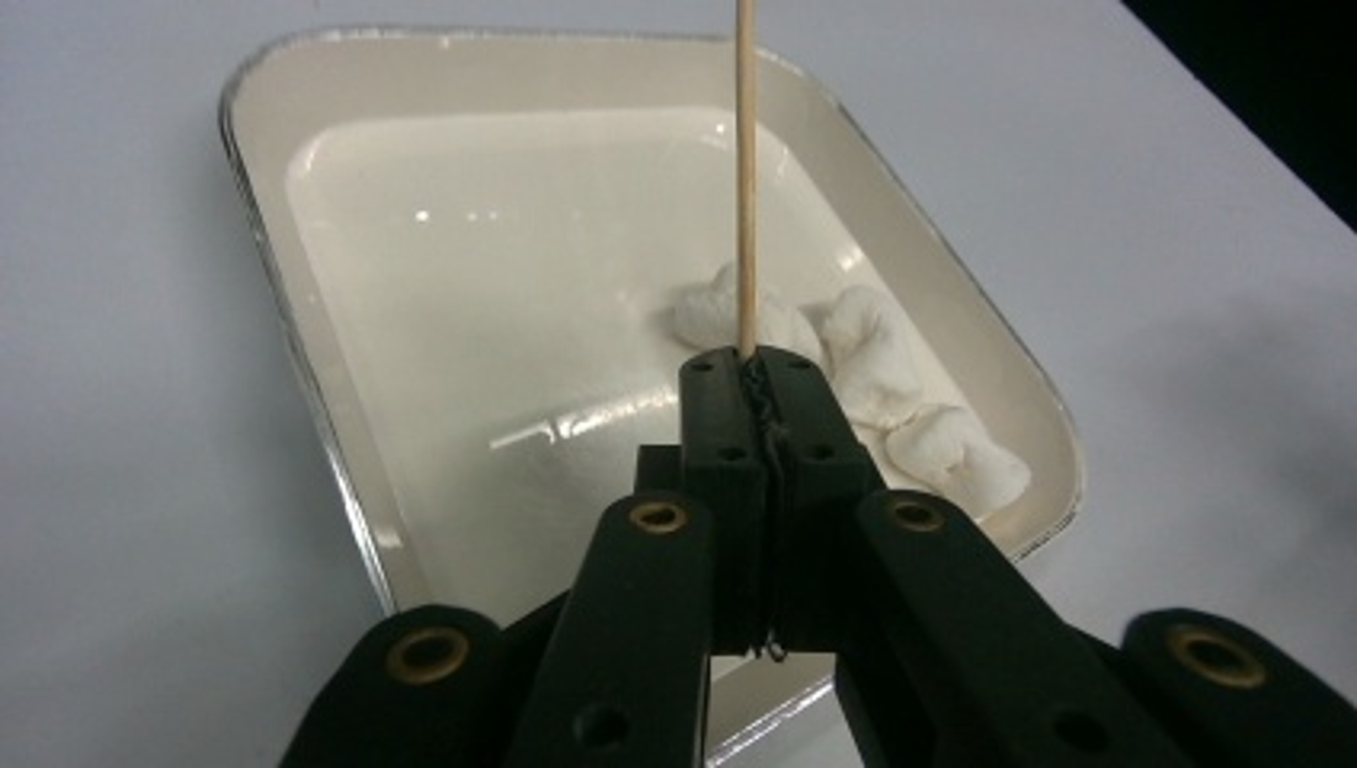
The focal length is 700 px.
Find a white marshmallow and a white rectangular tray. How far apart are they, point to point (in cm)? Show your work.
White marshmallow: pixel (945, 449), depth ≈ 15.9 cm
White rectangular tray: pixel (488, 174), depth ≈ 15.5 cm
Offset across the image ≈ 12.1 cm
Depth offset = 15.9 - 15.5 = 0.4 cm
Distance = √(offset across the image² + depth offset²) = √(12.1² + 0.4²) = 12.1 cm
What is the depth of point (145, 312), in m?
0.12
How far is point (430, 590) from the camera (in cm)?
10.7
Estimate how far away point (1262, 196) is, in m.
0.34
